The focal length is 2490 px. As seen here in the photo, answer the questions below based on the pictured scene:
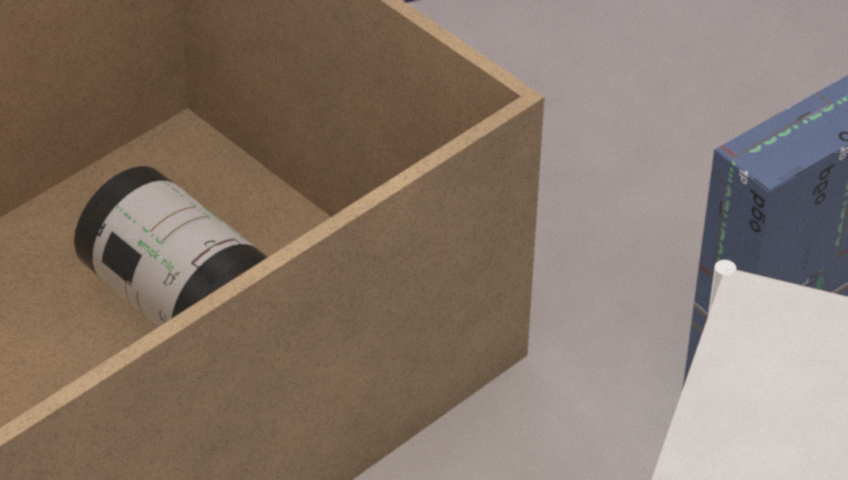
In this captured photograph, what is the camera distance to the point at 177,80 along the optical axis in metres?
1.34

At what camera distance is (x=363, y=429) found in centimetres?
115.8

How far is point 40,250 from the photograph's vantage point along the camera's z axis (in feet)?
4.19

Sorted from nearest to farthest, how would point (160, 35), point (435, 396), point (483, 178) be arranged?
point (483, 178) → point (435, 396) → point (160, 35)

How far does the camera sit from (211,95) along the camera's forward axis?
133.0 cm

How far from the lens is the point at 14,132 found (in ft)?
4.15

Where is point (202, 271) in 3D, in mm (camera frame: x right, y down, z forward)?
(-105, 15, 1187)

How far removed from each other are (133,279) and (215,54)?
0.15 m

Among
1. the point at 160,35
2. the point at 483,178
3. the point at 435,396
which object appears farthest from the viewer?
the point at 160,35

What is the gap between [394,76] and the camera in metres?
1.19

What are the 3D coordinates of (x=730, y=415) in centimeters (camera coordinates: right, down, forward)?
(11.3, 6.5, 92.0)

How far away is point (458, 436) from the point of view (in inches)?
47.08

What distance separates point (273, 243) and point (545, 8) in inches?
9.66

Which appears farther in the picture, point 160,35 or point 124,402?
point 160,35

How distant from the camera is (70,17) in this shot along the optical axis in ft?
4.10

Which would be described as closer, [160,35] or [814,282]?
[814,282]

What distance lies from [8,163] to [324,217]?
164 millimetres

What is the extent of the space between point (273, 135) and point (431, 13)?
0.17m

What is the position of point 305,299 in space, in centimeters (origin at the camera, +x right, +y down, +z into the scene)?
(-5.1, 2.5, 106.4)

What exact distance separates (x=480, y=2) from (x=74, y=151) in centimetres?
26.3

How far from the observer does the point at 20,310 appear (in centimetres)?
124.7

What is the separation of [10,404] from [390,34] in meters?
0.26
